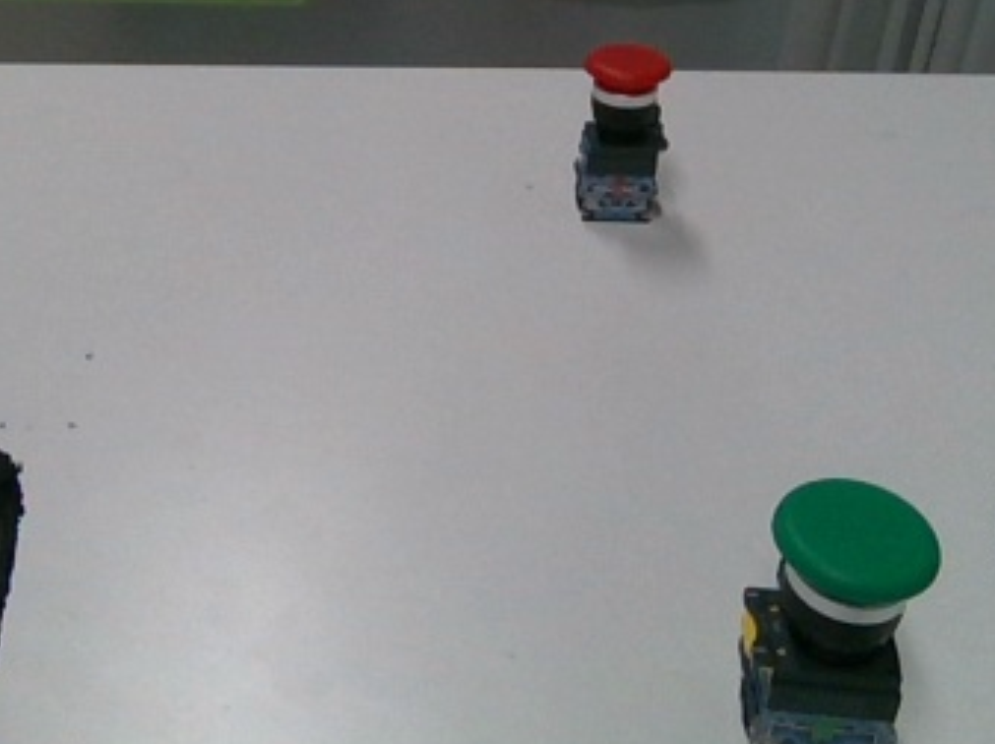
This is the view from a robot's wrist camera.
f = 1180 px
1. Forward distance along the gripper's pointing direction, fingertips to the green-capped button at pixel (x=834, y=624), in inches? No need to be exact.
5 in.
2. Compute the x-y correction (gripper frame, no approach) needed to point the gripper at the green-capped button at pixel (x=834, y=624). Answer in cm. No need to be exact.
Right: 9 cm, then down: 15 cm.
